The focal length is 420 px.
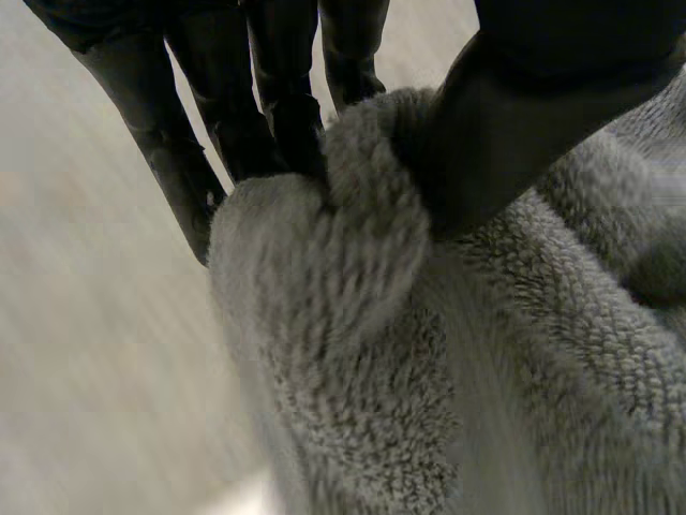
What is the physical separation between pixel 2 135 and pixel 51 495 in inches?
15.56

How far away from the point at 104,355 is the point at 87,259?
111 mm

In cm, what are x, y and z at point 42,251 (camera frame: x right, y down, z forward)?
(-33.3, -1.0, 46.0)

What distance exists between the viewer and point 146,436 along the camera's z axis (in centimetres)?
48.4

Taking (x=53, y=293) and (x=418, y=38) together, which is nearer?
(x=53, y=293)

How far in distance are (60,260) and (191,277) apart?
14.0cm

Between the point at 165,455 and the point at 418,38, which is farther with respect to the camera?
the point at 418,38

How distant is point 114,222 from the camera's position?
48.2cm

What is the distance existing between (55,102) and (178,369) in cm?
33.4

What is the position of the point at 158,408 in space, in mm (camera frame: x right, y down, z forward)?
(-217, 172, 488)

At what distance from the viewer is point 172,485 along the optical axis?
489 mm

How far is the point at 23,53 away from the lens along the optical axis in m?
0.462

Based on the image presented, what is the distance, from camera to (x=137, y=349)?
1.588 ft

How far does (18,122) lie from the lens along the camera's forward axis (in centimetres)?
45.8

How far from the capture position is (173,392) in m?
0.494

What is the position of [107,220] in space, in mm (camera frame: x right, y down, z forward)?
(-271, -47, 480)

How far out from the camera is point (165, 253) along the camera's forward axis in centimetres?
49.7

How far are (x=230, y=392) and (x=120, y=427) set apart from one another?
12.6cm

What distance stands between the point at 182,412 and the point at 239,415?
0.218 ft

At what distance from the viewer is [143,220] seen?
49.1 cm
